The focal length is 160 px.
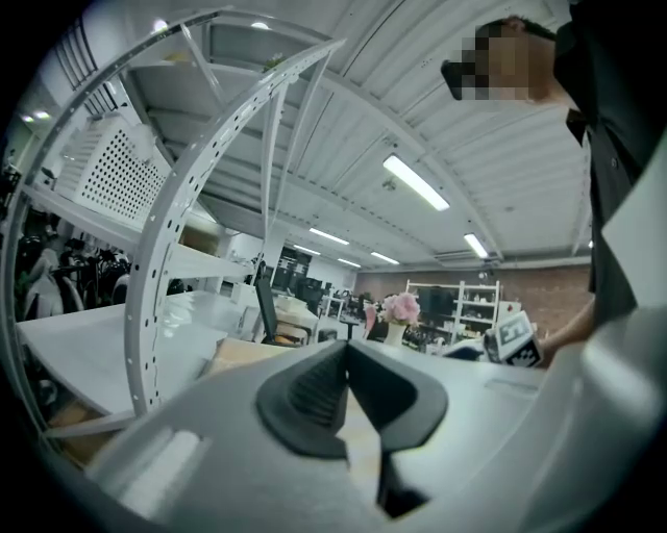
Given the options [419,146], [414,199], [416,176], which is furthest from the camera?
[414,199]

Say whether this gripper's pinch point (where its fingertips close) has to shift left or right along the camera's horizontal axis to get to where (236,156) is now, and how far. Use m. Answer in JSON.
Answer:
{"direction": "left", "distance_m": 0.452}

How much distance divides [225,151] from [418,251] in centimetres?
516.3

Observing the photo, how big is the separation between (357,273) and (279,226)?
11.071 ft

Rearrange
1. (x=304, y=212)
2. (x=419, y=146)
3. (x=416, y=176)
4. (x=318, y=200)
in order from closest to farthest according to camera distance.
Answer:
(x=419, y=146)
(x=416, y=176)
(x=318, y=200)
(x=304, y=212)

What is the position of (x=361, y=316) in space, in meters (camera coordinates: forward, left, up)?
(5.432, -0.664, -1.894)

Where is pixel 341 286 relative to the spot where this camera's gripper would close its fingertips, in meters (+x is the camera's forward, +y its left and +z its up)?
(5.279, 0.047, -0.734)

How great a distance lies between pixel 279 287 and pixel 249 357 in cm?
496.3

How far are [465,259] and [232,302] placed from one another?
212.63 inches

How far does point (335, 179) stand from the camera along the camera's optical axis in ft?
8.633

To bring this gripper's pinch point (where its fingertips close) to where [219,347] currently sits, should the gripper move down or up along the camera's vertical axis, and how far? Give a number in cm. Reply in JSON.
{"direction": "down", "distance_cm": 22.2}

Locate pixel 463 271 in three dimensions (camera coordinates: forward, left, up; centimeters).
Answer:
(407.6, -363.8, -21.5)

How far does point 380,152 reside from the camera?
72.69 inches

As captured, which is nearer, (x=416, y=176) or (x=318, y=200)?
(x=416, y=176)

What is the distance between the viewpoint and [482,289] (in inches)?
131.37

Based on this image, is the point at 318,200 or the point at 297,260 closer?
the point at 318,200

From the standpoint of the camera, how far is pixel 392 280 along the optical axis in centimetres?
554.5

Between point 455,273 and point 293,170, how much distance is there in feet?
16.717

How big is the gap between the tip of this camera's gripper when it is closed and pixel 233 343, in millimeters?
570

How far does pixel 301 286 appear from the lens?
2836 mm

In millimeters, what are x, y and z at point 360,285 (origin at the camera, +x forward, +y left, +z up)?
(5923, -670, -827)

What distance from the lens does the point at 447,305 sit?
3980 millimetres

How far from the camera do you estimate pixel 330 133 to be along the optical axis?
171.2 cm

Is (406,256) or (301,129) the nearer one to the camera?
(301,129)

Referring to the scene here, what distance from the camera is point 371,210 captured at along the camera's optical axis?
3.412m

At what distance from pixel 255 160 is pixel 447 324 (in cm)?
508.9

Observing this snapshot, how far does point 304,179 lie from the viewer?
277.2cm
